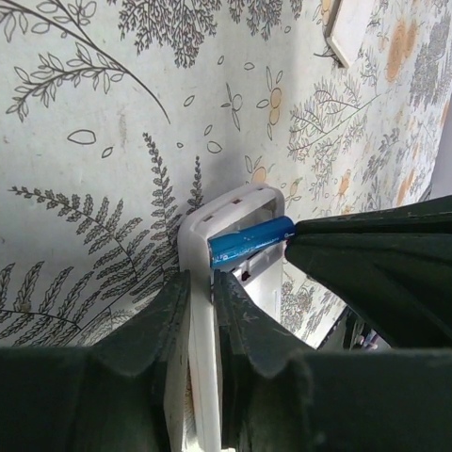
Work out how far the gripper fingertips are from the blue battery. Report lengths in mm. No need to be exact.
18
